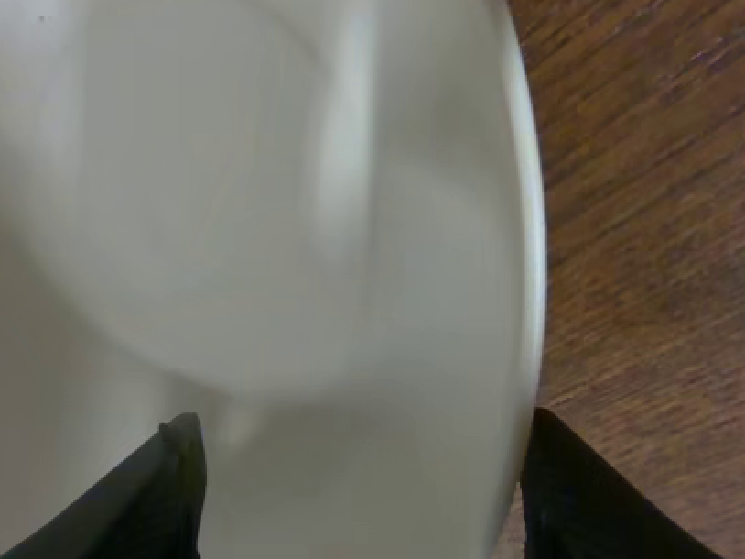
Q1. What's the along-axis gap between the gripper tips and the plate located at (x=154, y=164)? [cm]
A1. 7.4

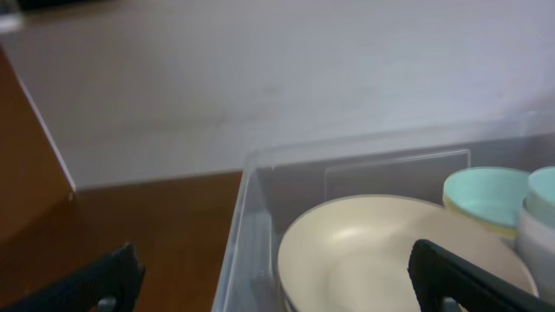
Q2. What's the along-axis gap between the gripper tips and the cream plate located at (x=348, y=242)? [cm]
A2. 18.2

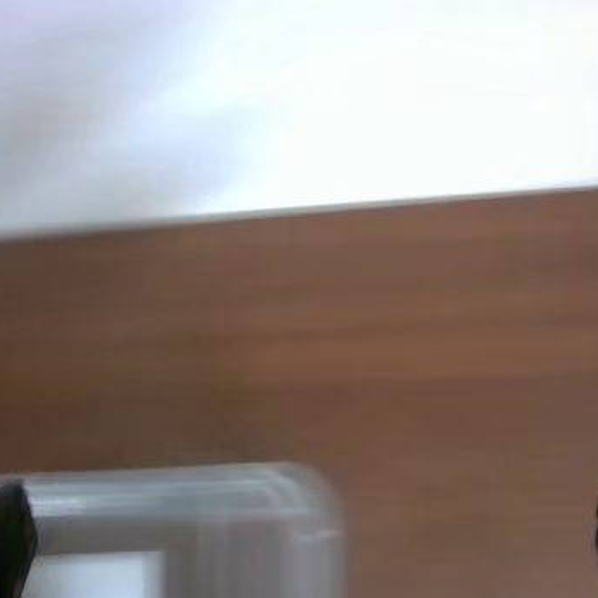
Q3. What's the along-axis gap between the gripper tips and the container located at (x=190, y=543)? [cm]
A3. 20.9

